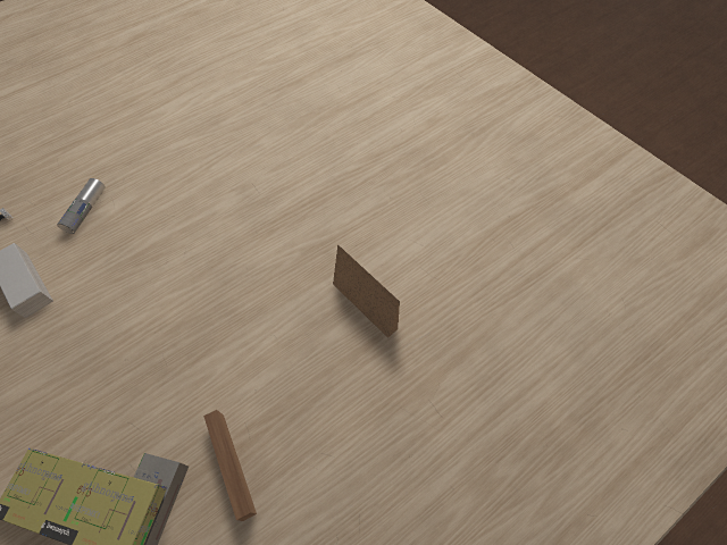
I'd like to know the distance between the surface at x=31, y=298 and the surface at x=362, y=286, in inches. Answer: 12.5 in.
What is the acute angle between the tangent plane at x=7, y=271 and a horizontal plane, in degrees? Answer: 0°.
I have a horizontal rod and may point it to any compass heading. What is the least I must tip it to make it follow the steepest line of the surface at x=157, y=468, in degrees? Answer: 0°.
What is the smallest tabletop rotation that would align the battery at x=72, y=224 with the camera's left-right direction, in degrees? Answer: 75°.
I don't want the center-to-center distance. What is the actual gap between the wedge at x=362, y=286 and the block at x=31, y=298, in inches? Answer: 10.9 in.
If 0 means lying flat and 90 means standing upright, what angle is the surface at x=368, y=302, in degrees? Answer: 77°.
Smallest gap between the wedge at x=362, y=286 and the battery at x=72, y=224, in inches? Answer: 11.3 in.
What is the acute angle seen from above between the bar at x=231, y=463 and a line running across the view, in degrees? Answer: 64°.
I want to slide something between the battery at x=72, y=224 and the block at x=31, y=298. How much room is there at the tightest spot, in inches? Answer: 1.6 in.
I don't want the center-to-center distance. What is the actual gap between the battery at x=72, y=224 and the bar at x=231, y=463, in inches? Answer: 10.5 in.
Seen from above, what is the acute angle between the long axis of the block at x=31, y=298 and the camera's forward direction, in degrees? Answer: 36°.
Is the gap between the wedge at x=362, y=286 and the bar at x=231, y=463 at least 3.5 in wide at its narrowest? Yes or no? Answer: Yes.
